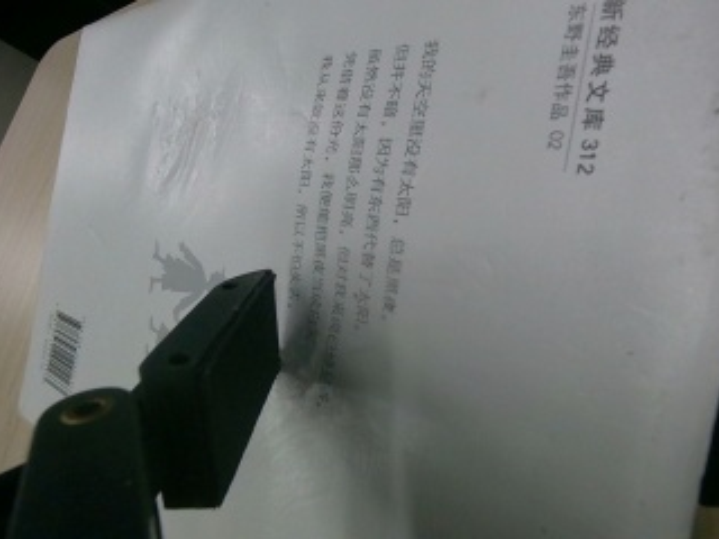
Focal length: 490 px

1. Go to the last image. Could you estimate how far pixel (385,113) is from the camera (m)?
Close to 0.084 m.
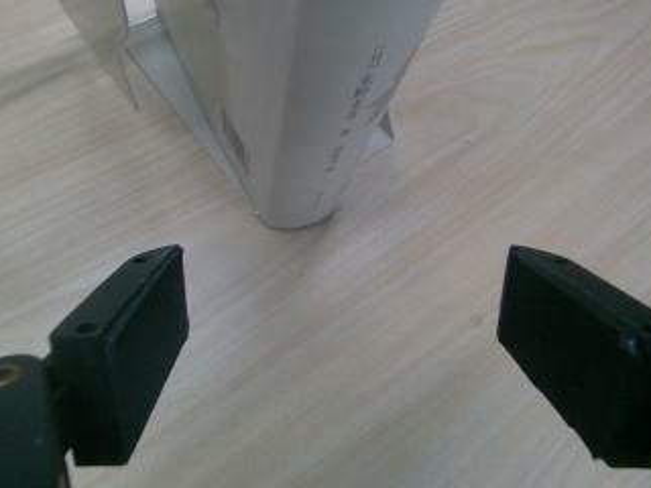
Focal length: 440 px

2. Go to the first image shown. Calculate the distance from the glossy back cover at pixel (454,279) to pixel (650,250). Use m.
It comes to 0.027 m.
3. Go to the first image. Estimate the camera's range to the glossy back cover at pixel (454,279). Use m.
Estimated at 0.073 m.
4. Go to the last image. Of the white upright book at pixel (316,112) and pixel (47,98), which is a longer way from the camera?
pixel (47,98)
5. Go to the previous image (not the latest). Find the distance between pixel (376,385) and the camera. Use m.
0.081 m or so.
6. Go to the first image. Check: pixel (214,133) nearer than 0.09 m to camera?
no
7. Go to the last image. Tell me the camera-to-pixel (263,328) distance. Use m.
About 0.190 m.
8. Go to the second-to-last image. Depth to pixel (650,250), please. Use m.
Looks like 0.059 m.
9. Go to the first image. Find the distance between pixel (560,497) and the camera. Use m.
It's 0.063 m away.
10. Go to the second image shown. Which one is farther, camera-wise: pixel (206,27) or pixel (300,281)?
Pixel (300,281).
